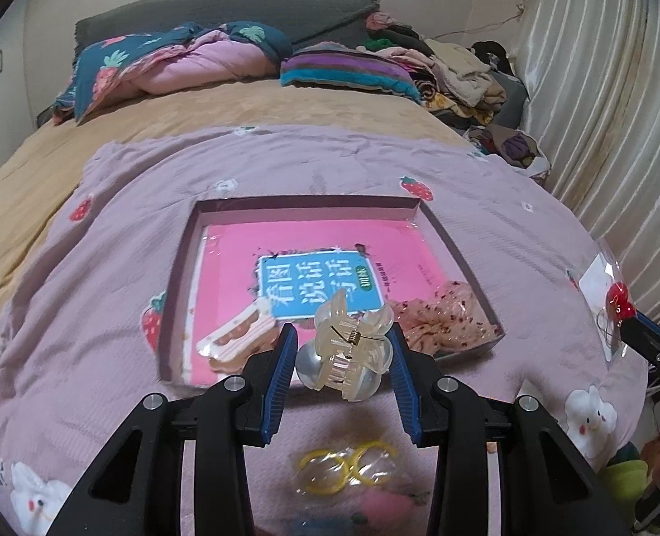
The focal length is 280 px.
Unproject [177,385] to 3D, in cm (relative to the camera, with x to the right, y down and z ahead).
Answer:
(-10.9, 8.4, 16.5)

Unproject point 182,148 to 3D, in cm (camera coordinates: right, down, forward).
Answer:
(-28.4, -22.6, 44.5)

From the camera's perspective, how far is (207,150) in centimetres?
44.7

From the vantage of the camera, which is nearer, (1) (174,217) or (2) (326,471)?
(2) (326,471)

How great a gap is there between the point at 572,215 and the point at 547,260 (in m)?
0.28

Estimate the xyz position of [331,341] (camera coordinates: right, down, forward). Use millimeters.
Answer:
(1, 29, 107)

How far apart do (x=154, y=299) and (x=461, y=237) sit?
0.40 metres

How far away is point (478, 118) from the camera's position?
4.765ft

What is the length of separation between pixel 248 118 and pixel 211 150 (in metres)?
0.23

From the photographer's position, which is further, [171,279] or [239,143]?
[239,143]

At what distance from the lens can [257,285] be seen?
0.913 ft

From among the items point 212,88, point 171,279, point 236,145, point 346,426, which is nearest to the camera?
point 346,426

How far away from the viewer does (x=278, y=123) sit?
1.981 feet

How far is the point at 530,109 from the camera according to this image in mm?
1289

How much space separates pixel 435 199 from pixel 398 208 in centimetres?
10.6

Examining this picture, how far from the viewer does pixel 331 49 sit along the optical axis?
3.102ft

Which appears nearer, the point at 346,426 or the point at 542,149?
the point at 346,426

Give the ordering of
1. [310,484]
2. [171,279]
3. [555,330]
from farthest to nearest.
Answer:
[555,330]
[171,279]
[310,484]

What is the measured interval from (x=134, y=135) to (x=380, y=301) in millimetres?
732

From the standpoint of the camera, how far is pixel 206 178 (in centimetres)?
38.7

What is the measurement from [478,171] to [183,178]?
0.62 meters

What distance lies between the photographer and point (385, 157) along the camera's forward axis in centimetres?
52.2

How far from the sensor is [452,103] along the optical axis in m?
1.38
